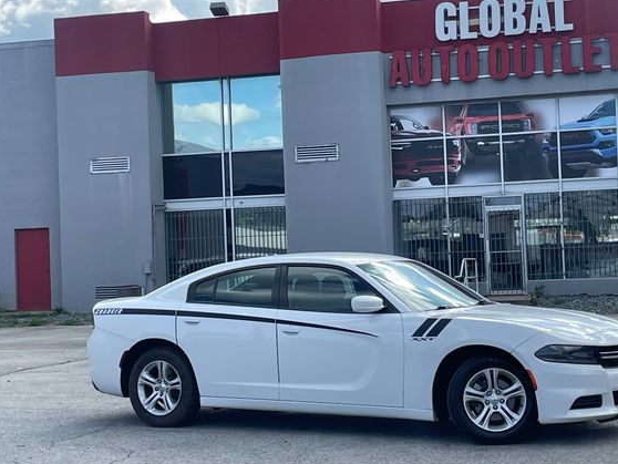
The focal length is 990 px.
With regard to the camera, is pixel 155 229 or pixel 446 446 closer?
pixel 446 446

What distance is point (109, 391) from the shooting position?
9.17 m

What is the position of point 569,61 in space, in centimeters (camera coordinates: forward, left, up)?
(2333, -619, 404)

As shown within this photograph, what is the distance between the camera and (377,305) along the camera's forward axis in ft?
26.1

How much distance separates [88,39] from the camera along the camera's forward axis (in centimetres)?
2591

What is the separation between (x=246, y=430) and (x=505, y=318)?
254cm

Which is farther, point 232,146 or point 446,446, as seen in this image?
point 232,146

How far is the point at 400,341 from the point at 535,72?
56.0 feet

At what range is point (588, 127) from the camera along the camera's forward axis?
23.7 m

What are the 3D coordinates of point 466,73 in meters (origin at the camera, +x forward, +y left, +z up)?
(23.83, -3.82, 3.83)

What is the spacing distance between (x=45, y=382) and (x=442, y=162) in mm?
14196

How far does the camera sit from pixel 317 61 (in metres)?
24.3

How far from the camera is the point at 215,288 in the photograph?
8881mm

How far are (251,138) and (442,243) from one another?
5688 mm

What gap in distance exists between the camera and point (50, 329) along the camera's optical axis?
72.2ft

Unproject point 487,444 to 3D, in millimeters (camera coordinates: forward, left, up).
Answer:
(7593, -1379, -1640)

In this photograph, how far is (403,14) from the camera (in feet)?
79.6

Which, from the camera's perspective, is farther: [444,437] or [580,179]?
[580,179]

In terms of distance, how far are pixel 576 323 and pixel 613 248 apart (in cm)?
1649

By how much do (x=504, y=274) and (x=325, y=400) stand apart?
16.2 meters

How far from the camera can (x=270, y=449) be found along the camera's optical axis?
7.84 meters
